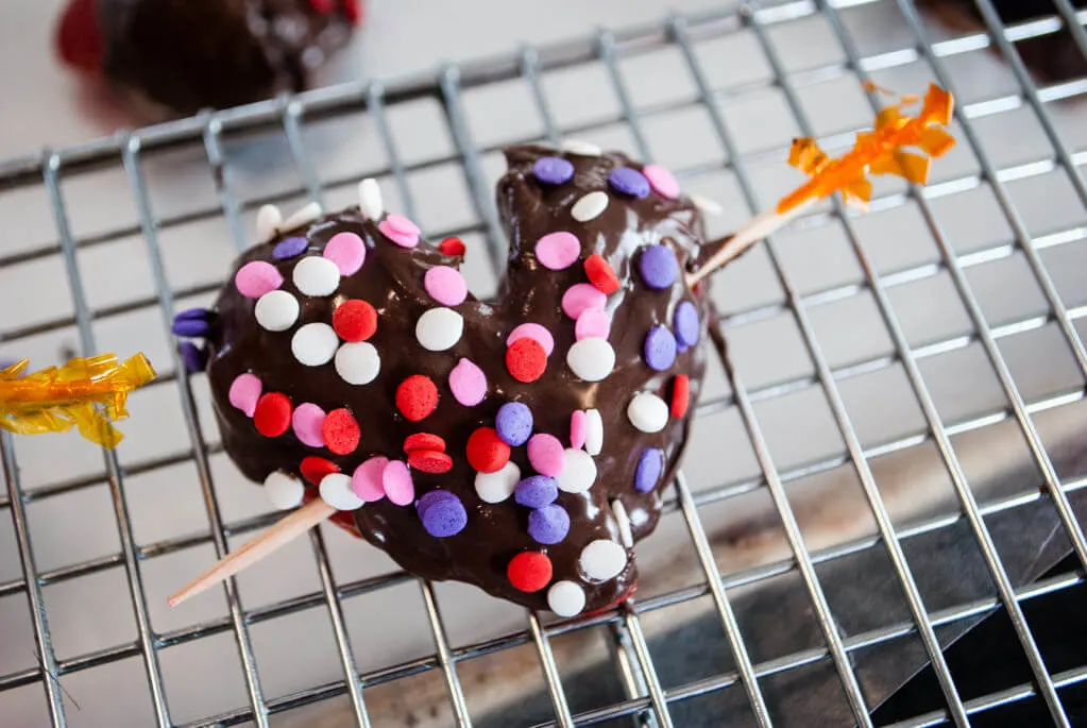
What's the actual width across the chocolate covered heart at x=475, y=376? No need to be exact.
49 mm
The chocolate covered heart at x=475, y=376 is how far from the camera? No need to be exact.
152 mm
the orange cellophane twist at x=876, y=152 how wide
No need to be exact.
9 mm
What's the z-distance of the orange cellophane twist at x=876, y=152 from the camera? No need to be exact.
164 mm
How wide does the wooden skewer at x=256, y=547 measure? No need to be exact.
2 mm
